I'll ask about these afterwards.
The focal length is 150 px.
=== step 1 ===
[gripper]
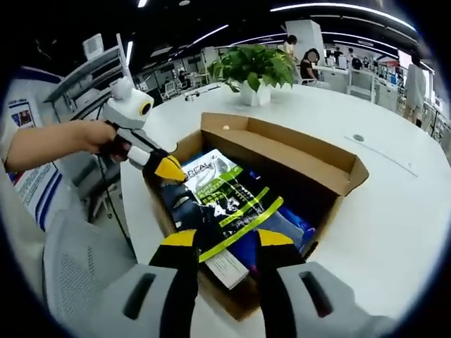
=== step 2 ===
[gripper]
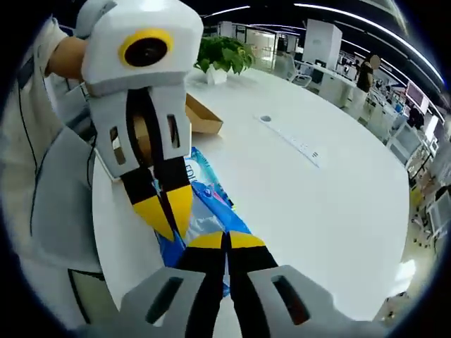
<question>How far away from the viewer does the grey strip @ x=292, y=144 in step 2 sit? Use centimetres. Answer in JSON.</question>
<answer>{"estimate_cm": 40.0}</answer>
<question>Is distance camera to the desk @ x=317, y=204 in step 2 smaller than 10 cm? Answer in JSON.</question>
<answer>{"estimate": false}</answer>
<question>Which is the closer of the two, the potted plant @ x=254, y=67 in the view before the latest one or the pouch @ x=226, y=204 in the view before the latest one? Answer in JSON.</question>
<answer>{"estimate": "pouch"}</answer>
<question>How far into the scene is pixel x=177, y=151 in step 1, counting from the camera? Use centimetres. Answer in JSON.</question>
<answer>{"estimate_cm": 29.6}</answer>
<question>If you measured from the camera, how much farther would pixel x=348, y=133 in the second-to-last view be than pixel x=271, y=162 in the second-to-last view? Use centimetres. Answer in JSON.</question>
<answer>{"estimate_cm": 13.7}</answer>
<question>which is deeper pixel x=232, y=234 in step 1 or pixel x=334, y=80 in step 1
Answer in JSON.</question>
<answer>{"estimate": "pixel x=334, y=80 in step 1"}</answer>
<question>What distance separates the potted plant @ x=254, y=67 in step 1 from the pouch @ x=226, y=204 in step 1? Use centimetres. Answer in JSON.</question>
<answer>{"estimate_cm": 52.9}</answer>
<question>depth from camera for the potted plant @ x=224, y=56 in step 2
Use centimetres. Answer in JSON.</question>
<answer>{"estimate_cm": 54.4}</answer>
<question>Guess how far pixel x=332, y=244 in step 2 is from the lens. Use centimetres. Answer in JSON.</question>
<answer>{"estimate_cm": 20.9}</answer>
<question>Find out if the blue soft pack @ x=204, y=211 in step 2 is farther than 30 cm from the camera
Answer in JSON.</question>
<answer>{"estimate": false}</answer>
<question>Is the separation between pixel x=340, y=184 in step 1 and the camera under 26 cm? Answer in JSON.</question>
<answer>{"estimate": true}</answer>
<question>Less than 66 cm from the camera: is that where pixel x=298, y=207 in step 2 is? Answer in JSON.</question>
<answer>{"estimate": true}</answer>
